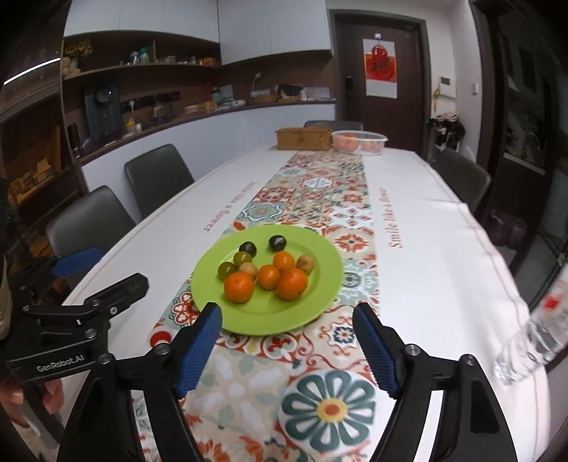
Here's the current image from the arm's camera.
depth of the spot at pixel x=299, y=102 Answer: 163.8 centimetres
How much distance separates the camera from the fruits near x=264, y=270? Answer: 29.0 centimetres
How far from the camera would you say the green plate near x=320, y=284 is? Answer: 28.4 centimetres
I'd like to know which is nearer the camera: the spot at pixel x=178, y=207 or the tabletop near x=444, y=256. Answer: The tabletop near x=444, y=256
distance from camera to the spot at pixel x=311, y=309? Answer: 24.8 centimetres
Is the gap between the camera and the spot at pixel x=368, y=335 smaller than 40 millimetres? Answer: No
